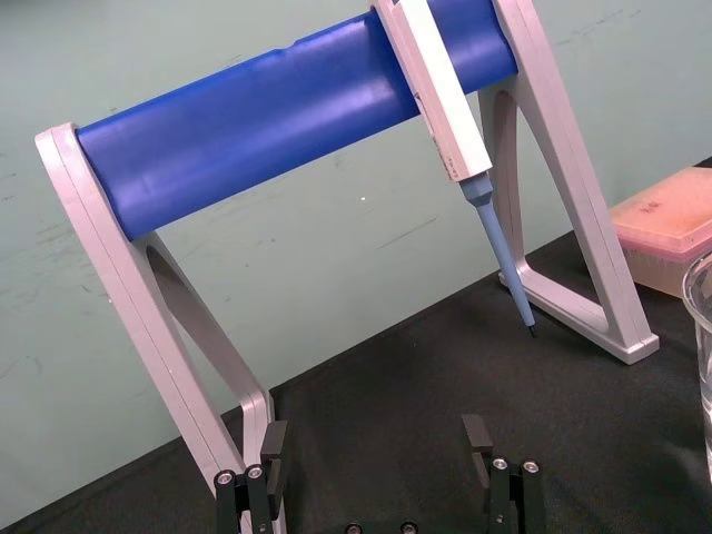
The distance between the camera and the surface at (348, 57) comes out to 0.26 m.
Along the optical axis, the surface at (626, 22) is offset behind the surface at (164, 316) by 0.45 m.
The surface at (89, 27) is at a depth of 0.54 m.
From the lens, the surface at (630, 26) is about 0.71 m away.
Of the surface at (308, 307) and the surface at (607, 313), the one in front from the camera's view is the surface at (607, 313).
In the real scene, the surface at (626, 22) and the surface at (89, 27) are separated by 0.79 m, point to point.
